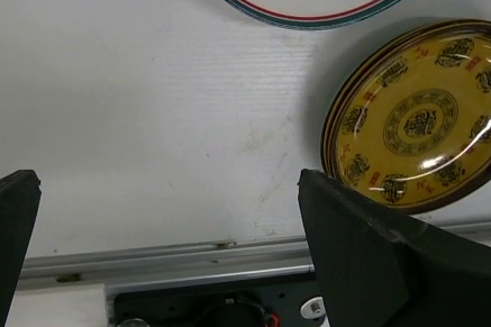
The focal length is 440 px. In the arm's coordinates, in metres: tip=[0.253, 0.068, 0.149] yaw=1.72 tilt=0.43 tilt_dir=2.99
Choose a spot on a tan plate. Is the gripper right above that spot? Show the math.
Tan plate: pixel (425, 124)
Spot straight below the gripper: (143, 56)
Gap right in the picture ≈ 0.198 m
Gap up in the picture ≈ -0.058 m
Picture right, in the arm's axes = (cos(yaw), sin(yaw)) = (cos(1.72), sin(1.72)) = (-0.149, 0.989)
Picture up, in the arm's axes = (-sin(yaw), cos(yaw)) = (-0.989, -0.149)
Move = gap right × picture right + gap up × picture up = 0.198 × (-0.149, 0.989) + (-0.058) × (-0.989, -0.149) = (0.028, 0.204) m
Target = tip + move = (0.253, 0.068) + (0.028, 0.204) = (0.281, 0.272) m
Distance to move = √(0.028² + 0.204²) = 0.206 m
Lined up (within 0.02 m)? 0.206 ≥ 0.02, so no
